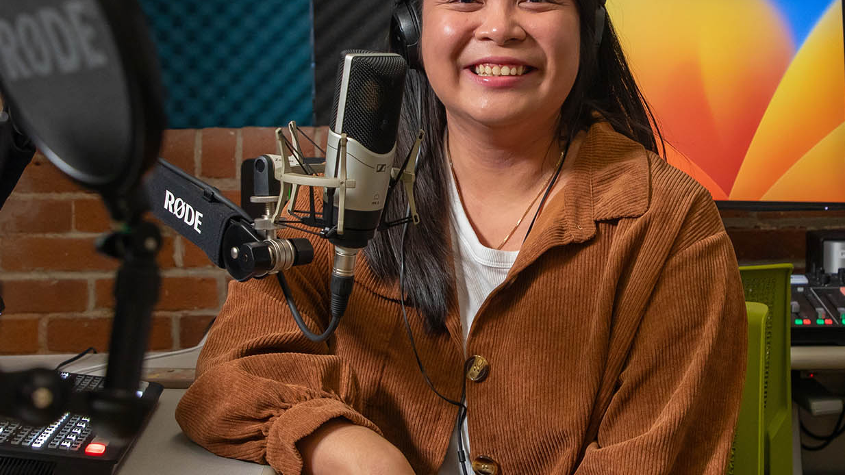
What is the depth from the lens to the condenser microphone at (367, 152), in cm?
93.1
